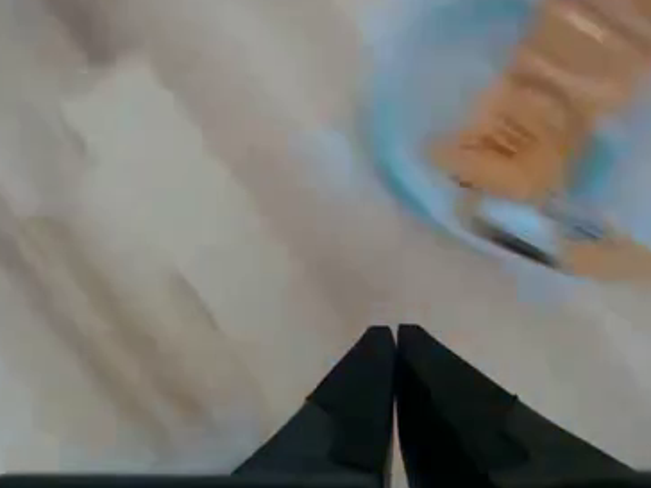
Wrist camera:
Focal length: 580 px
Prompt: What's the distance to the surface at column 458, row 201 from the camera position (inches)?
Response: Roughly 9.9 in

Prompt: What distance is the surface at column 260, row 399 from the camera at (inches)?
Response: Roughly 10.0 in

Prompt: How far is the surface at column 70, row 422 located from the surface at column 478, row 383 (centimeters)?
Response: Roughly 23.1 cm

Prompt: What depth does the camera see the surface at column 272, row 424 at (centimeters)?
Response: Roughly 25.3 cm

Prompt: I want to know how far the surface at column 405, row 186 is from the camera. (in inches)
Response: Roughly 10.0 in

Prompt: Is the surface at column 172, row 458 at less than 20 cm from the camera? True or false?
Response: False

